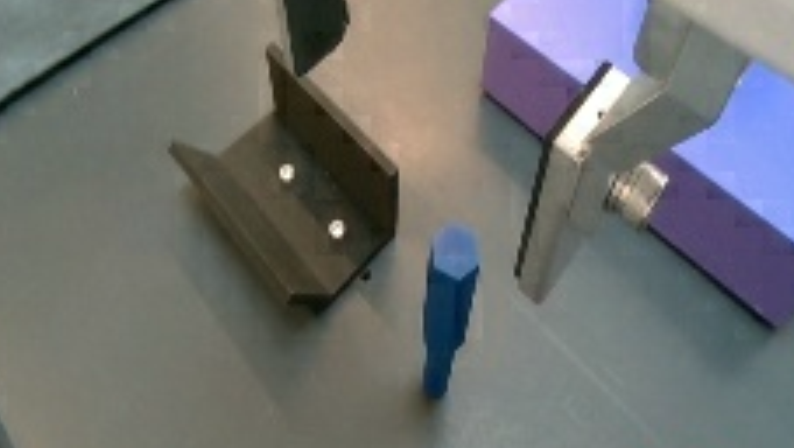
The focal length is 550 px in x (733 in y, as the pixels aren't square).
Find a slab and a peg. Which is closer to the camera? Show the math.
Slab: at (771, 176), depth ~ 31.3 cm
Peg: at (449, 313), depth ~ 24.6 cm
Comparison: 24.6 < 31.3
Closer to the camera: peg
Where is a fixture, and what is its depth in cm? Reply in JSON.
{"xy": [295, 194], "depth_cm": 36.6}
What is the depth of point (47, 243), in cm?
35.6
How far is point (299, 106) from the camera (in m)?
0.367
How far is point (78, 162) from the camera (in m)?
0.386
